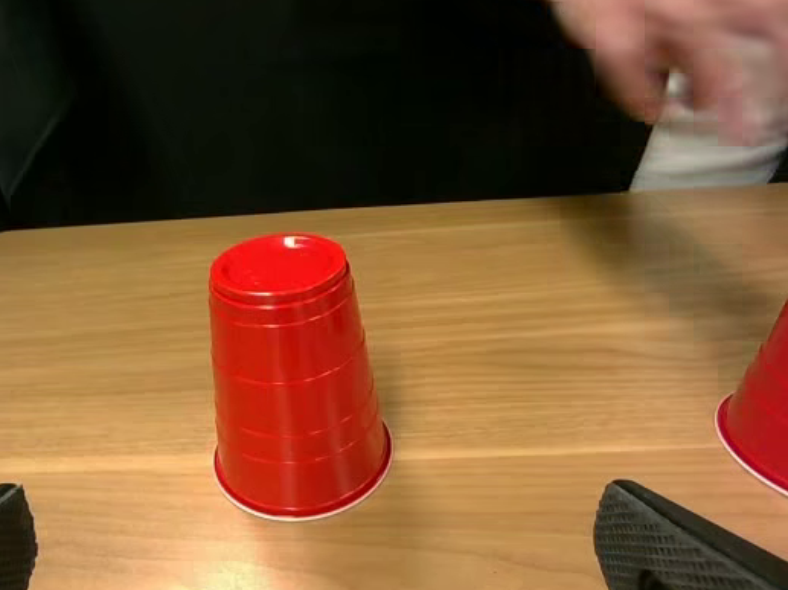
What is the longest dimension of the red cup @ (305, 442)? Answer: Around 134 millimeters
